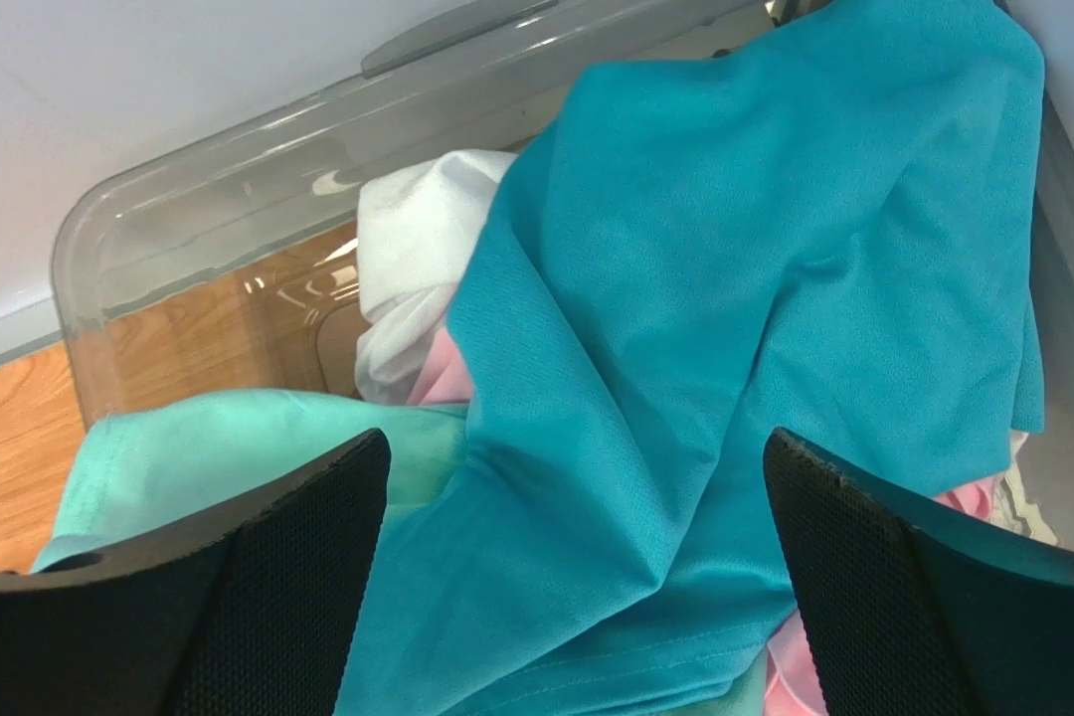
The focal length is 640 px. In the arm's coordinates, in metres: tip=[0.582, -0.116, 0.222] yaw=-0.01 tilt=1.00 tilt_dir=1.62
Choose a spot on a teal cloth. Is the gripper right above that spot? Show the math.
Teal cloth: at (747, 269)
Going straight down, the gripper lands at: (604, 430)
Offset right in the image ≈ 0.057 m
Offset up in the image ≈ 0.064 m
Image right, in the arm's axes = (cos(yaw), sin(yaw)) = (cos(-0.01), sin(-0.01)) = (1.000, -0.010)
Image up, in the arm's axes = (-sin(yaw), cos(yaw)) = (0.010, 1.000)
Move = offset right × image right + offset up × image up = 0.057 × (1.000, -0.010) + 0.064 × (0.010, 1.000) = (0.058, 0.063) m
New position = tip + move = (0.582, -0.116) + (0.058, 0.063) = (0.640, -0.053) m
Length of the move = √(0.058² + 0.063²) = 0.086 m
Lined up (within 0.02 m)? 0.086 ≥ 0.02, so no
